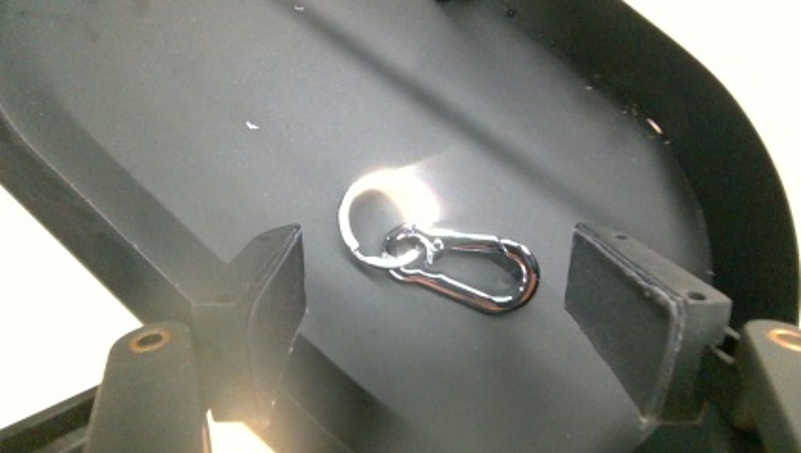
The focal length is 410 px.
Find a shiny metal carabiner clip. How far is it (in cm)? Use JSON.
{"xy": [441, 240], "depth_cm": 13.6}
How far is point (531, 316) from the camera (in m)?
0.13
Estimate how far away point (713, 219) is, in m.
0.13
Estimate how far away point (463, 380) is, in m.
0.13
